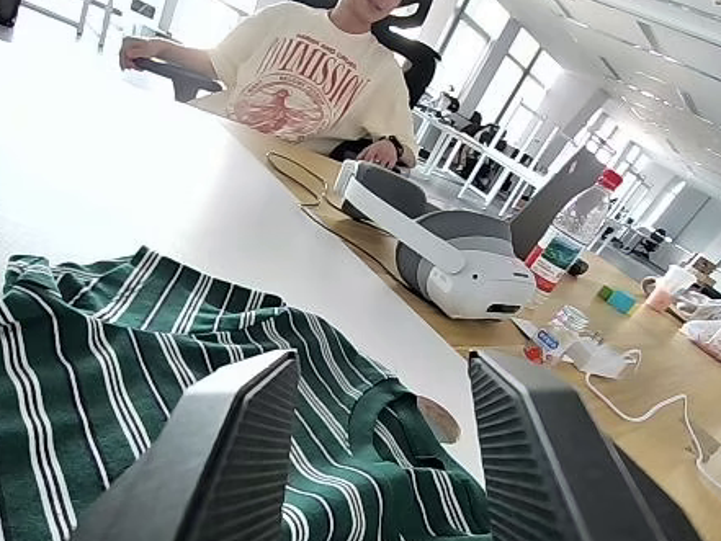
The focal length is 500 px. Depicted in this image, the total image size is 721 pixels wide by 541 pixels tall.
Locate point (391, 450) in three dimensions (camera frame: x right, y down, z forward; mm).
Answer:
(19, 112, 297)

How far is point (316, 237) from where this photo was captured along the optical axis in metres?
0.59

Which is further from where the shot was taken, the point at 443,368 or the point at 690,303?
the point at 690,303

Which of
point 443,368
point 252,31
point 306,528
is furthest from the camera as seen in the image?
point 252,31

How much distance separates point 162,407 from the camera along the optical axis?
244 millimetres

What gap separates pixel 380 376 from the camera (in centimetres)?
35.9

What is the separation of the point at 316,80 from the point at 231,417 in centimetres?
119.3

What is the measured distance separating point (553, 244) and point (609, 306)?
46.0cm

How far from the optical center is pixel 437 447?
31.3cm

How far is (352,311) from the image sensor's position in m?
0.45

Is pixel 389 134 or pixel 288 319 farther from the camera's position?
pixel 389 134

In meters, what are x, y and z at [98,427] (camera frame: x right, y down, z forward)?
(-0.115, 0.069, 0.220)

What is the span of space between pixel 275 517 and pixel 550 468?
0.05m

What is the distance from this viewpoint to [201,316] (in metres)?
0.34

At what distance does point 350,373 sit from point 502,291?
254 mm

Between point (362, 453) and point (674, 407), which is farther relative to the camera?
point (674, 407)

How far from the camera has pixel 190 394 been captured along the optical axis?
0.08 metres

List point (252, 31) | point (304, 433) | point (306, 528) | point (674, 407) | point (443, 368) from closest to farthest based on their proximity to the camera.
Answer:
point (306, 528)
point (304, 433)
point (443, 368)
point (674, 407)
point (252, 31)

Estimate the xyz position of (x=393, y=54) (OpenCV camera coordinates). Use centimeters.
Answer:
(7.9, -49.9, 123.1)

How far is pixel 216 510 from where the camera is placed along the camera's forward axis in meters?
0.06

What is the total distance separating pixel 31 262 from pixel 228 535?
30.3 cm

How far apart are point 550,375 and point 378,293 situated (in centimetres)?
44.3

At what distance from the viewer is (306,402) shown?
30.4 centimetres
